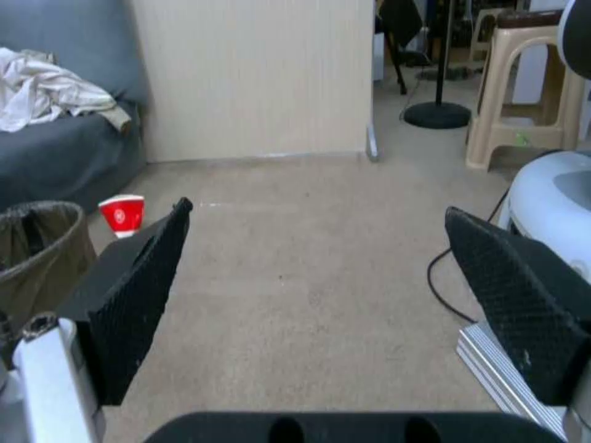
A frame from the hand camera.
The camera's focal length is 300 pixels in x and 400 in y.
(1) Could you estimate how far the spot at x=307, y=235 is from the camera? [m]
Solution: about 0.996 meters
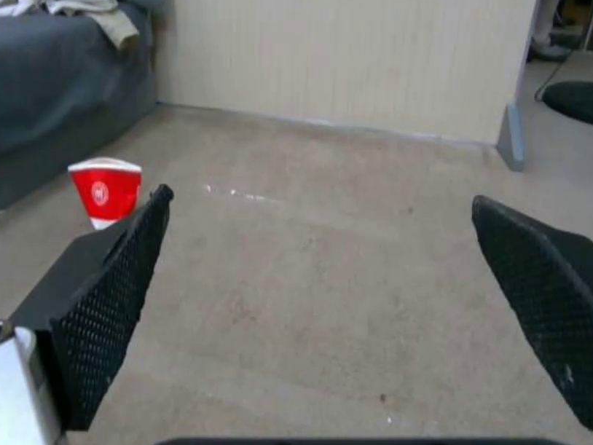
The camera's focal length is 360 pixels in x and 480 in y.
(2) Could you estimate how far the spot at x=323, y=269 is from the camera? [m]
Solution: about 0.689 meters
